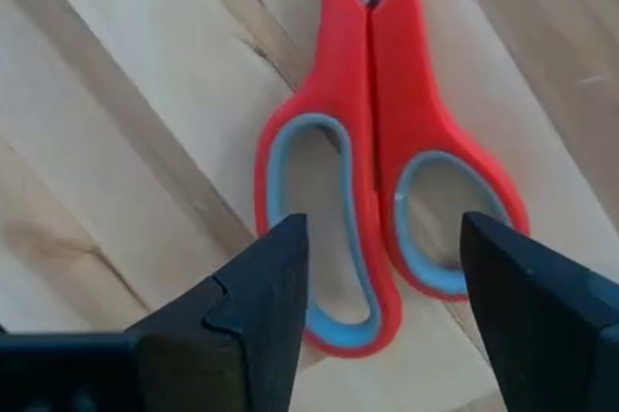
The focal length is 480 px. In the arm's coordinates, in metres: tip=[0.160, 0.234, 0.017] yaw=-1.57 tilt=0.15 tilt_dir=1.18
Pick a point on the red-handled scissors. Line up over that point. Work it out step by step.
Red-handled scissors: pixel (369, 97)
Where the gripper would land: (397, 196)
Error right in the image ≈ -0.008 m
Error up in the image ≈ 0.026 m
Image right, in the arm's axes = (cos(yaw), sin(yaw)) = (cos(-1.57), sin(-1.57)) = (0.001, -1.000)
Image up, in the arm's axes = (-sin(yaw), cos(yaw)) = (1.000, 0.001)
Move = error right × image right + error up × image up = -0.008 × (0.001, -1.000) + 0.026 × (1.000, 0.001) = (0.026, 0.008) m
New position = tip + move = (0.160, 0.234) + (0.026, 0.008) = (0.186, 0.242) m
Distance to move = √(0.026² + 0.008²) = 0.027 m
Lined up already (within 0.02 m)? 0.027 ≥ 0.02, so no
